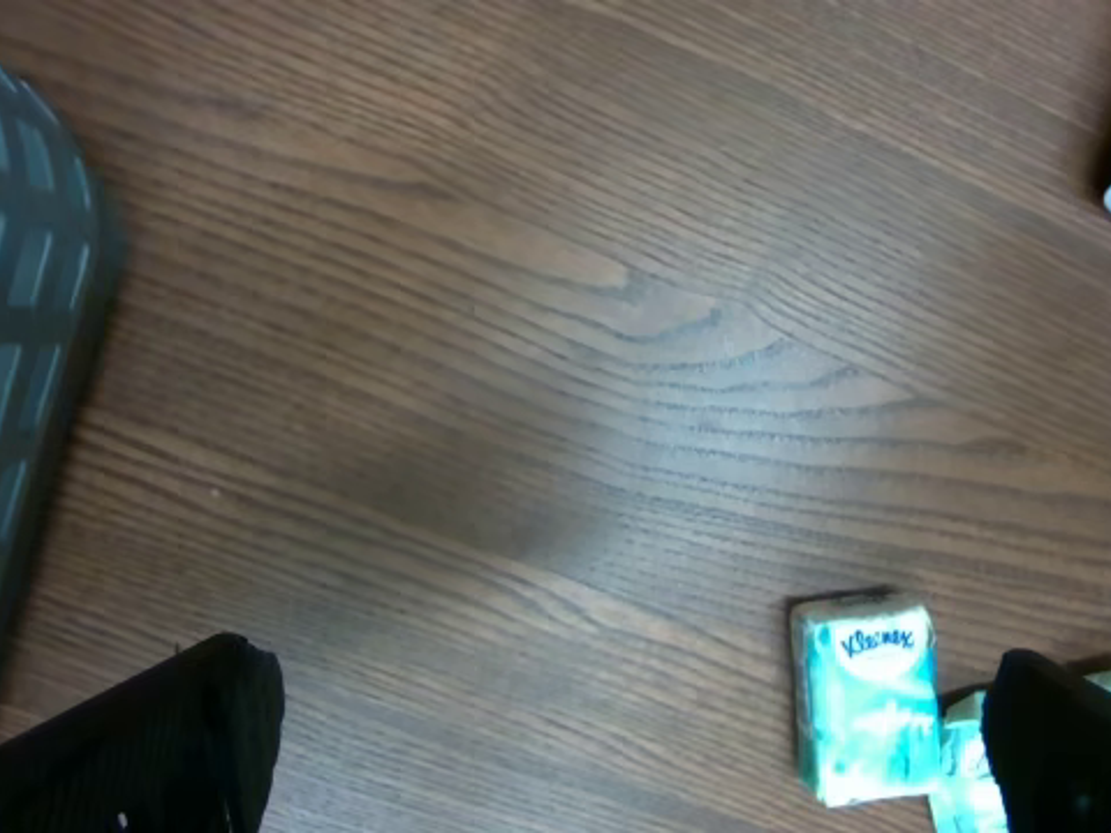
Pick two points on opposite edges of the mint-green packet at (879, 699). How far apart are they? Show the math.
True size: about 5.2 cm
Edge pixels: (800, 704), (936, 696)
Apparent size = sqrt((936 - 800)^2 + (704 - 696)^2) = 136 px
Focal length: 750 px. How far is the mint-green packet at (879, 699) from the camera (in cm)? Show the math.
Depth = focal length * true size / apparent size = 750 * 5.2 / 136 = 28.7 cm
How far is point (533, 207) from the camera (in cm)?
28.7
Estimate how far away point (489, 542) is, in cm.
29.2
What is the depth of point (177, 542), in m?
0.276
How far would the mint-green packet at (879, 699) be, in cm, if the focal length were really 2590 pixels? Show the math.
Depth = focal length * true size / apparent size = 2590 * 5.2 / 136 = 99.0 cm
